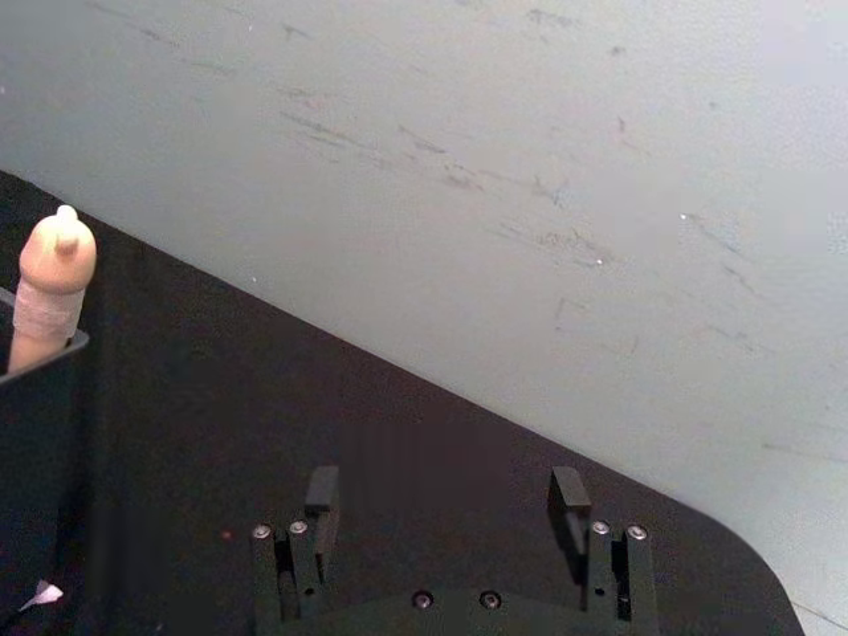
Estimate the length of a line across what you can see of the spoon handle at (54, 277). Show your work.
Actual span ≈ 4.5 cm
Endpoints: (46, 357), (63, 205)
Span in pixels = √((63 − 46)² + (357 − 205)²) = 153 px
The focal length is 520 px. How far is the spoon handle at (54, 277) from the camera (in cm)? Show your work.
Depth = focal length × actual span ÷ span in pixels = 520 × 4.5 ÷ 153 = 15.3 cm
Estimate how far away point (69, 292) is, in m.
0.145
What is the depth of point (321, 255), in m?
0.452
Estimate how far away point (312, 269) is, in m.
0.460
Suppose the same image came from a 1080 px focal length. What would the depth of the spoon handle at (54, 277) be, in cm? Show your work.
Depth = focal length × actual span ÷ span in pixels = 1080 × 4.5 ÷ 153 = 31.8 cm
